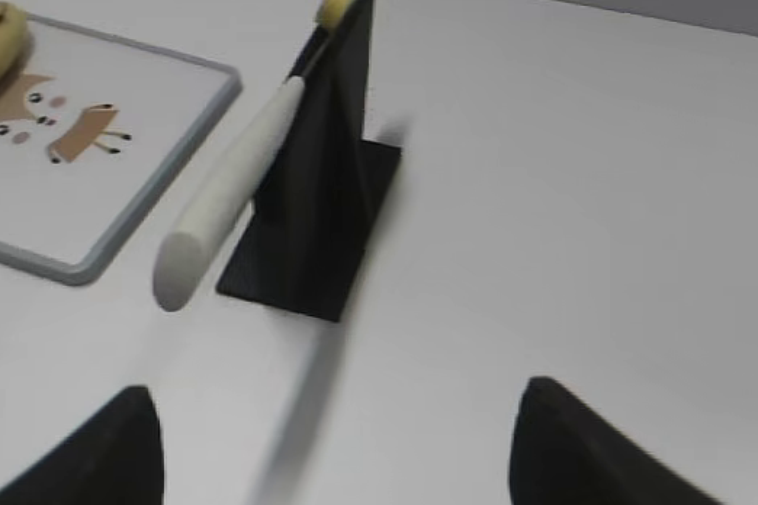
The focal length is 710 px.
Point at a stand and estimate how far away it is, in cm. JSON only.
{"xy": [318, 189], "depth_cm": 41.5}
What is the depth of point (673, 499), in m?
0.084
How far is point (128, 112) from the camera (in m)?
0.523
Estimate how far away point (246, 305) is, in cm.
43.2
